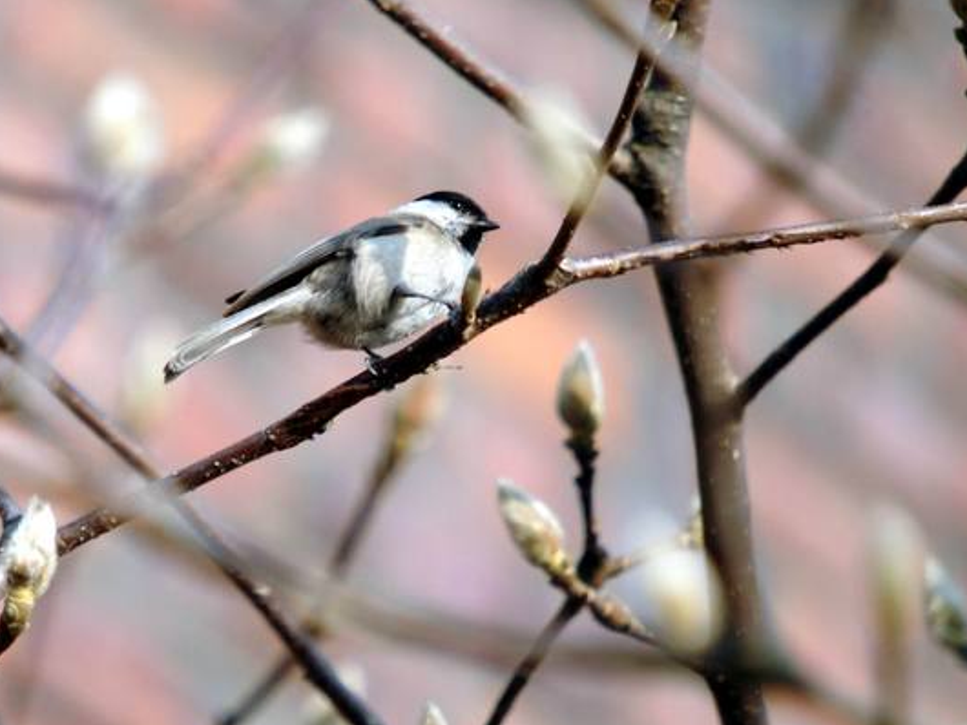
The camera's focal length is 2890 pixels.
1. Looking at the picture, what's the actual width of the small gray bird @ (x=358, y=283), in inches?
About 1.6 inches, judging by the image.
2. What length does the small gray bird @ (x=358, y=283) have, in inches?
4.9 inches end to end.
